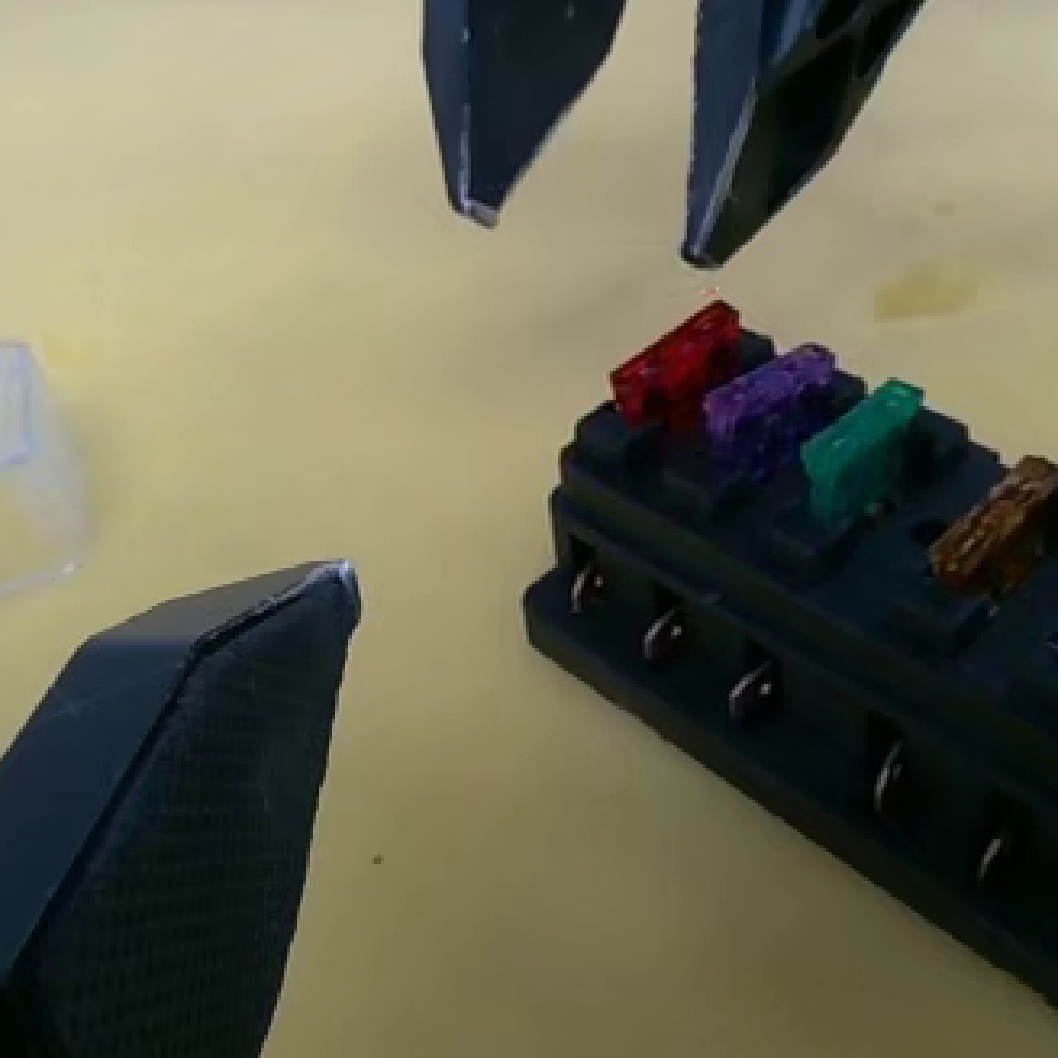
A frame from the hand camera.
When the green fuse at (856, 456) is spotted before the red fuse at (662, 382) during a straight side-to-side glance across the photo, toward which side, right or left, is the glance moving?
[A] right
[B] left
B
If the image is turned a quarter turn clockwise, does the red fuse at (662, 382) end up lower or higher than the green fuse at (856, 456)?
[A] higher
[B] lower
A
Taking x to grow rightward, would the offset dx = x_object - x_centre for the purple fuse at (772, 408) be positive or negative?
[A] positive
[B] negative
A
